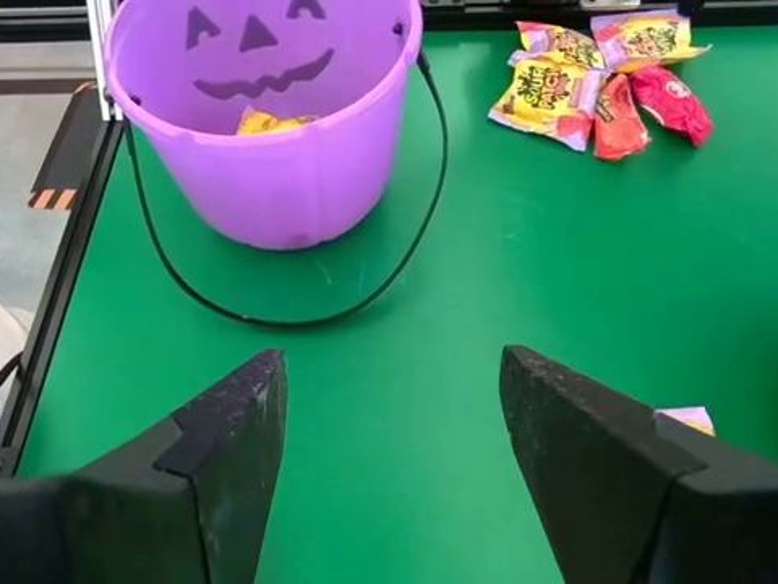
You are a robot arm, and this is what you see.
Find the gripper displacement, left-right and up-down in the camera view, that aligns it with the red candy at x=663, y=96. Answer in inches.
9.4 in right / 2.1 in up.
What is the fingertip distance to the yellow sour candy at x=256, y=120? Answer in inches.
13.5 in.
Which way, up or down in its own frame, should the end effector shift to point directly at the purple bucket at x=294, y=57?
Up.
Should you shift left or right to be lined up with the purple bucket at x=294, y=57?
Left.
